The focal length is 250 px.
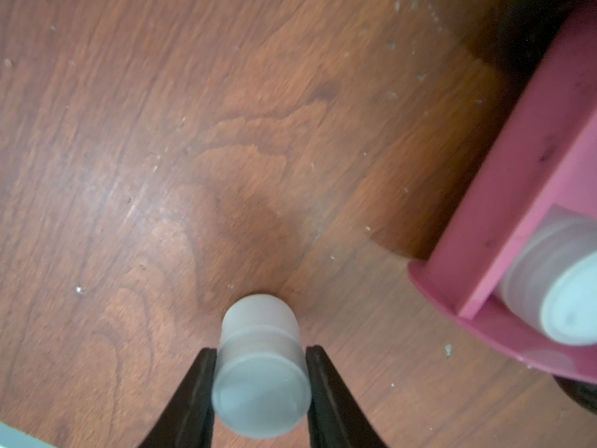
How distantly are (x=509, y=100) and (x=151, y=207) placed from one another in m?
0.144

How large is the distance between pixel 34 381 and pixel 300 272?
0.447ft

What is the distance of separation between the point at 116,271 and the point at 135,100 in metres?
0.065

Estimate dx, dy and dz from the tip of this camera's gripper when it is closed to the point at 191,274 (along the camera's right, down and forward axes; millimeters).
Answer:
(-35, -29, 9)

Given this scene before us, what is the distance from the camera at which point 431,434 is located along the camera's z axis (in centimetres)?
15.5

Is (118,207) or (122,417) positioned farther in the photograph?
(122,417)

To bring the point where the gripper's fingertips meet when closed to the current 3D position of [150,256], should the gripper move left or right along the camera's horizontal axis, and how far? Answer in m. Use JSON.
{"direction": "left", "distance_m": 0.051}

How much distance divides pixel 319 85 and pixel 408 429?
173mm

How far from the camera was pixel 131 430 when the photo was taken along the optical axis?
0.397 ft

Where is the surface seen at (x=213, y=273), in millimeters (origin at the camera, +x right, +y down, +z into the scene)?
(-38, 20, 106)

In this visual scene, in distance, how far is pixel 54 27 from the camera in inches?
2.89

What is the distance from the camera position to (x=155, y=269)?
0.331 feet

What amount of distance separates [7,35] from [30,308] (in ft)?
0.326

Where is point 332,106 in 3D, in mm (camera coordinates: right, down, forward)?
(12, -42, 97)

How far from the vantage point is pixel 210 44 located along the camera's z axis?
0.084 metres

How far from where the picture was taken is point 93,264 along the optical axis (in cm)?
9.6

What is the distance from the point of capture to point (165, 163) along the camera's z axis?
9.1cm

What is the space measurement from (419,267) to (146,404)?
143mm

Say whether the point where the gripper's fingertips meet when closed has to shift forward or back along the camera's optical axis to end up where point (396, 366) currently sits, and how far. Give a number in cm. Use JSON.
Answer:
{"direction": "forward", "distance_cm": 4.2}

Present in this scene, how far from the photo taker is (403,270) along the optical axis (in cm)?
12.1

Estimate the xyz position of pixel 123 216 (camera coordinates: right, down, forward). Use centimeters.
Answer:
(-7.1, -0.3, 9.3)

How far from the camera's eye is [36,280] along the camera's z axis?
0.093m

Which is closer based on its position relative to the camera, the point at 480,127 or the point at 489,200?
the point at 489,200

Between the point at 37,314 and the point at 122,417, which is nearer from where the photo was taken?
the point at 37,314

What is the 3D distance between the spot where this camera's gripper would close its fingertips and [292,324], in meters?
0.016
